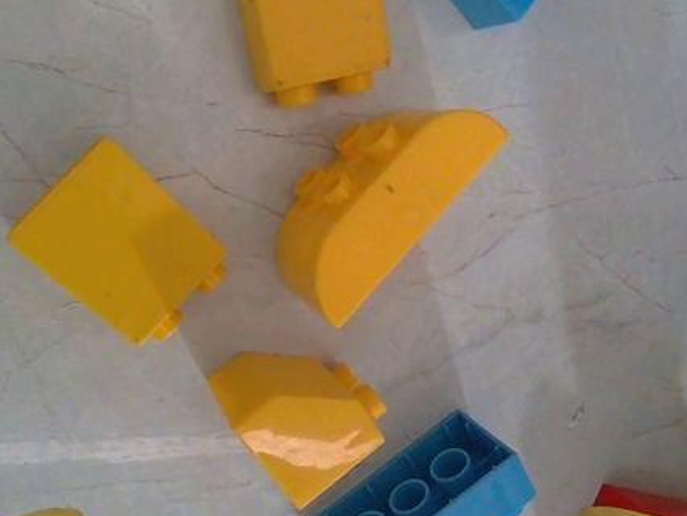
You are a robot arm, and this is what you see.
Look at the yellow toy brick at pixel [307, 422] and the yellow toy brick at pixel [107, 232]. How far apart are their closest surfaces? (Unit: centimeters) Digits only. 2
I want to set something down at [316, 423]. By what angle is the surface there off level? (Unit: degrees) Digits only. 0
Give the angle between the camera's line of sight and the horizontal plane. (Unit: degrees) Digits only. 64
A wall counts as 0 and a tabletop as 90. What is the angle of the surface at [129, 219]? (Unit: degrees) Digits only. 89
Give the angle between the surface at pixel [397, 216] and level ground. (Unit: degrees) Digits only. 0
